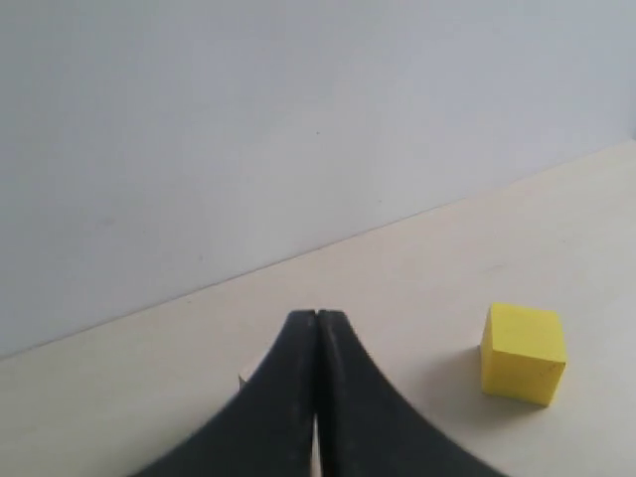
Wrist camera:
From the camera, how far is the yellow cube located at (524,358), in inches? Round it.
approximately 17 inches
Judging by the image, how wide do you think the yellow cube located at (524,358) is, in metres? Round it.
approximately 0.07 metres
